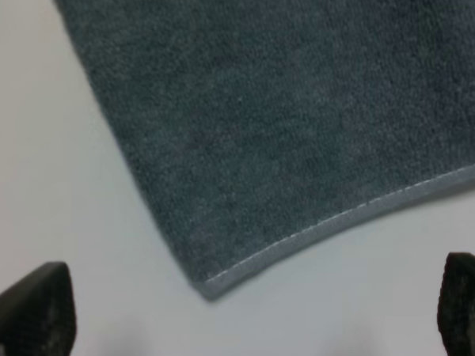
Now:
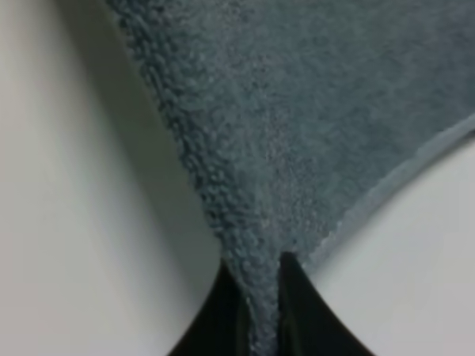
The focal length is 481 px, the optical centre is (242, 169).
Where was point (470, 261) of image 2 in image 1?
out of view
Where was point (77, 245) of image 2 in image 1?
[116, 240]
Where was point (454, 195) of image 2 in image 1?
out of view
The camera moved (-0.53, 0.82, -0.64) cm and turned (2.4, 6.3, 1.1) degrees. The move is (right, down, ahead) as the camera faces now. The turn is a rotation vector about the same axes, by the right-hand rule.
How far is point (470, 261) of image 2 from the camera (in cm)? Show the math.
In image 1: out of view, so can't triangulate
Depth ≈ 24.9 cm
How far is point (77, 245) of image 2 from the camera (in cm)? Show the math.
In image 1: (116, 240)
Lens distortion: small
Without the rotation = (116, 240) rotated by (-2.4, -6.3, -1.1) degrees = (58, 267)
Shift in y = 267 - 245 = 22 px
Pixels from centre = 267 - 169 = 98 px
Depth = (focal length · move down - pixels from centre · move ahead) / shift = (481 · 0.82 - 98 · (-0.64)) / 22 = (394.42 - (-62.72)) / 22 = 457.14 / 22 = 20.8 cm
